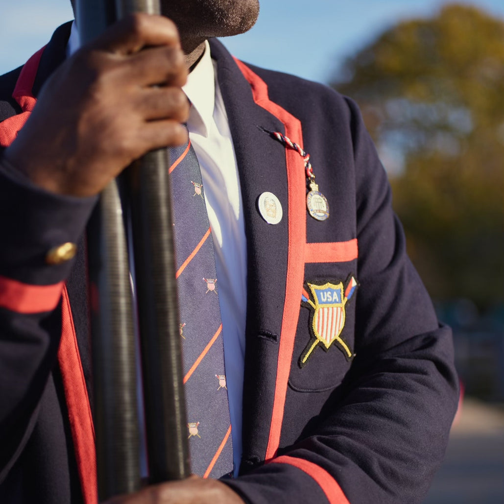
| line length the blazer lapel seen at column 259, row 249 to the white dress shirt seen at column 222, row 220 | 5 cm |
| line length the navy and red striped tie seen at column 199, row 320 to the silver medal seen at column 317, row 204 | 16 cm |
| the round white lapel pin seen at column 270, row 207 estimated length | 3 cm |
| the blazer lapel seen at column 259, row 249 length estimate | 35 cm |
| depth of the silver medal seen at column 317, row 204 | 105 cm |
